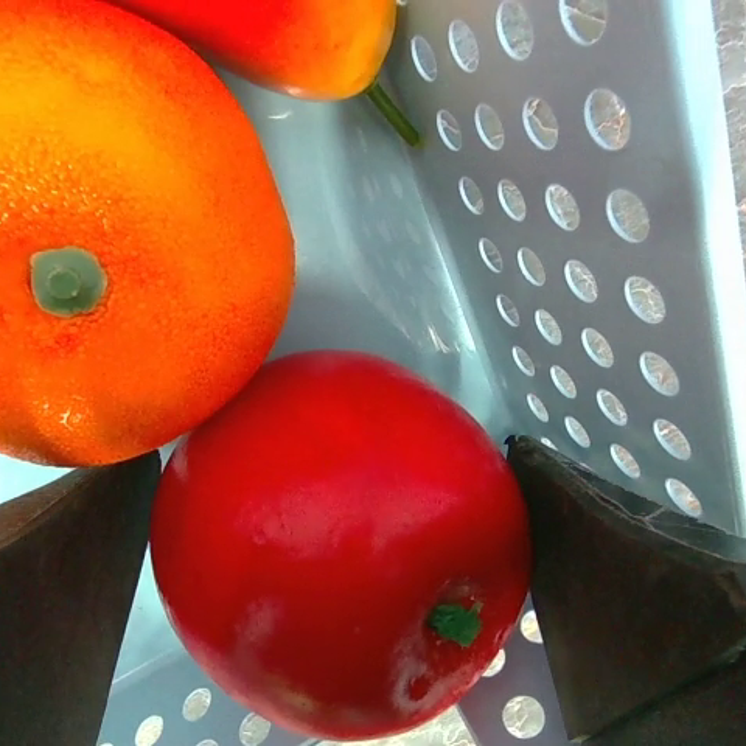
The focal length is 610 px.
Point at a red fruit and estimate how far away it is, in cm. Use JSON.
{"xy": [339, 505], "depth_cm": 9.9}
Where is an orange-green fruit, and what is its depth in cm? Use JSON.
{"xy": [14, 131], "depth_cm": 7.7}
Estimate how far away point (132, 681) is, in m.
0.176
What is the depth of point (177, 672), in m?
0.174
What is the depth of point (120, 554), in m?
0.123
